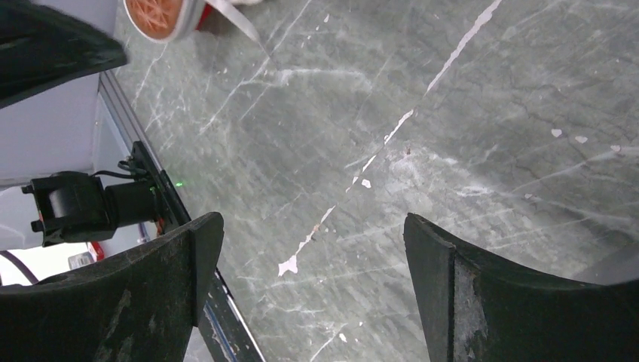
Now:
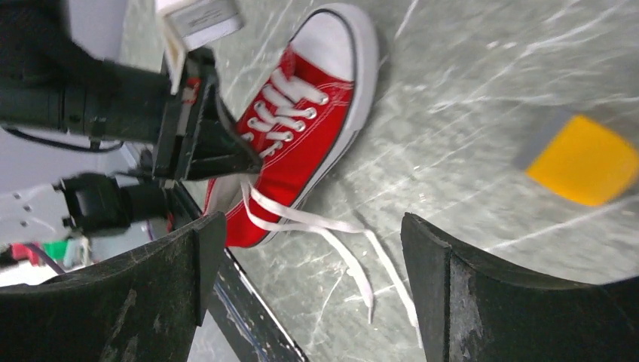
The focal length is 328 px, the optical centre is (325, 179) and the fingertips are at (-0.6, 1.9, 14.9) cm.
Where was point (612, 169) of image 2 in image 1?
out of view
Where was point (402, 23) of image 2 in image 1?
[440, 71]
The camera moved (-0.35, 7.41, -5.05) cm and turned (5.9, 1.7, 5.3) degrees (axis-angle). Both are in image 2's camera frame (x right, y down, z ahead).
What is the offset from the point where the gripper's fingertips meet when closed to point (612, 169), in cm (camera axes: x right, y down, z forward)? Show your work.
Match in image 1: out of view, so can't triangulate
Estimated depth ≈ 17.4 cm
Right of the camera ≈ 15.4 cm
Down from the camera ≈ -0.6 cm
From the fingertips = (right, down, depth) − fingertips = (15.4, -0.6, 17.4) − (-0.6, 1.9, 14.9) = (16.0, -2.5, 2.5) cm
Would the fingertips close on that exact spot? no
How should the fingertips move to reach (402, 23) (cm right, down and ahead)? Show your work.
Match in image 1: (440, 71)
Lens distortion: small
With the camera's turn undone = (440, 71) rotated by (-5.9, -1.7, -5.3) degrees = (418, 99)
Shift in y = 99 − 23 = 76 px
Pixels from centre = 99 − 179 = -80 px
Depth = (focal length × move down − pixels from centre × move ahead) / shift = (328 × 7.41 − (-80) × (-5.05)) / 76 = (2430.48 − 404) / 76 = 2026.48 / 76 = 26.7 cm
Right of the camera = (x − centre x) × depth / focal length = (402 − 325) × 26.7 / 328 = 6.3 cm
Down from the camera = (y − centre y) × depth / focal length = (23 − 179) × 26.7 / 328 = -12.7 cm
From the fingertips = (right, down, depth) − fingertips = (6.3, -12.7, 26.7) − (-0.6, 1.9, 14.9) = (6.9, -14.6, 11.8) cm
Would the fingertips close on that exact spot? no
